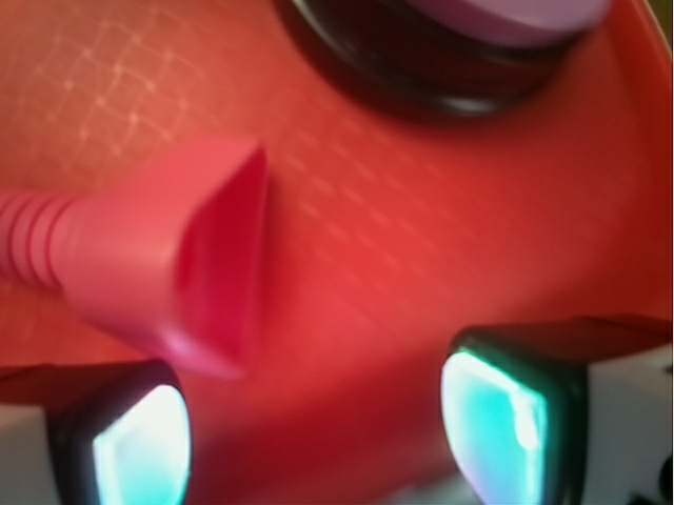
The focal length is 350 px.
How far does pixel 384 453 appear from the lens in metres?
0.091

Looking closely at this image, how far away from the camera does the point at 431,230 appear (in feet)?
0.305

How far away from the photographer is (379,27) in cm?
7.1

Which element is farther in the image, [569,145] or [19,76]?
[569,145]

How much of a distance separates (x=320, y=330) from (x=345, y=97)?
60mm

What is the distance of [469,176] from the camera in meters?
0.095

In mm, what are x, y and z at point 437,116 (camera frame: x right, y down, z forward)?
(32, -38, 93)

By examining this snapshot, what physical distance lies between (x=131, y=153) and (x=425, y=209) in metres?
0.075

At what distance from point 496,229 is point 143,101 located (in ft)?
0.320

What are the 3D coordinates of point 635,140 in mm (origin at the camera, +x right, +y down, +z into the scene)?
(107, -40, 106)

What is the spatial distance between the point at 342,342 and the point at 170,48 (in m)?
0.084

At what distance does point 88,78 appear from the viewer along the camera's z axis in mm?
77

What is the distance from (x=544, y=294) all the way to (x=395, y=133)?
6.4cm

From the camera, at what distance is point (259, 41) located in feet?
0.276

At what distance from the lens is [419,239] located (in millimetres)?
92

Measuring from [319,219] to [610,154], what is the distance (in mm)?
98

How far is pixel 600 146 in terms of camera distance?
0.103 metres

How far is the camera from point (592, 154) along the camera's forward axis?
0.103 m

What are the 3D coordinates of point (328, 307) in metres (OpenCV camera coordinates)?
(0.002, 0.013, 0.088)
